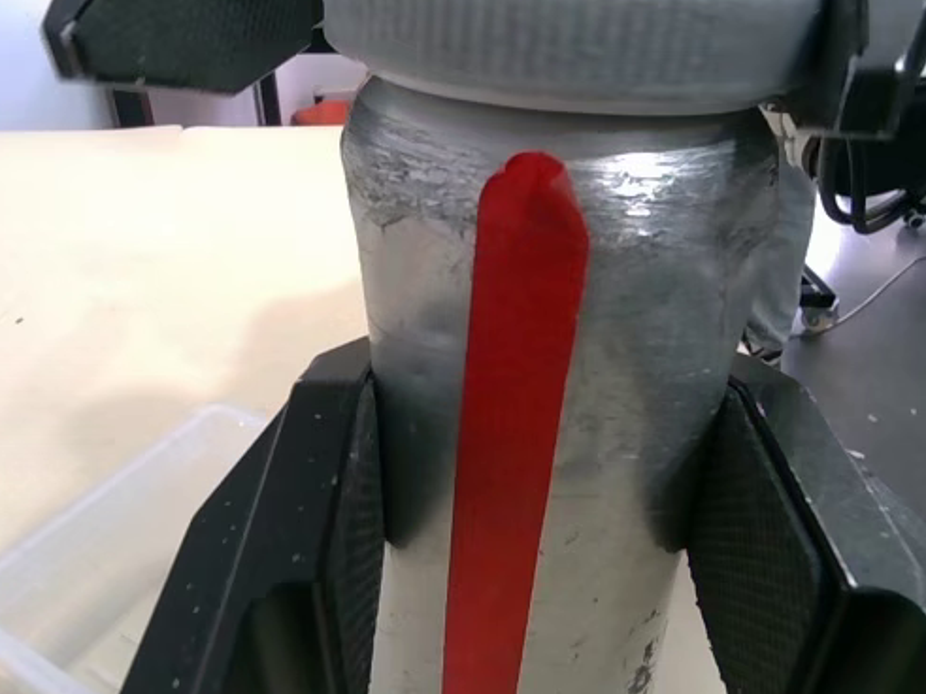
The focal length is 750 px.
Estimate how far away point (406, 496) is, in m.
0.083
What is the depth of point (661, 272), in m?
0.065
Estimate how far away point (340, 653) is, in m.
0.065
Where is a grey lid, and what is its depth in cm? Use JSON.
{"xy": [679, 33], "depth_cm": 5.7}
